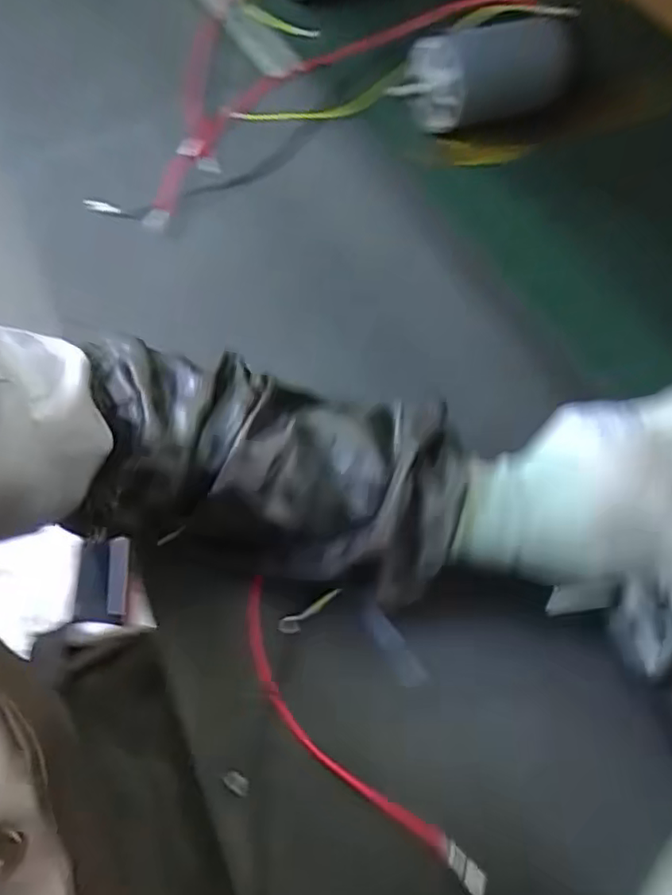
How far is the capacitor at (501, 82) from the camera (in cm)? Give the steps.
Endpoints: (405, 78), (577, 44)
Actual span ≈ 17.2 cm
Apparent span = sqrt((577 - 405)^2 + (78 - 44)^2) = 175 px
Focal length ≈ 610 px
Depth = focal length * actual span / apparent span = 610 * 17.2 / 175 = 60.0 cm
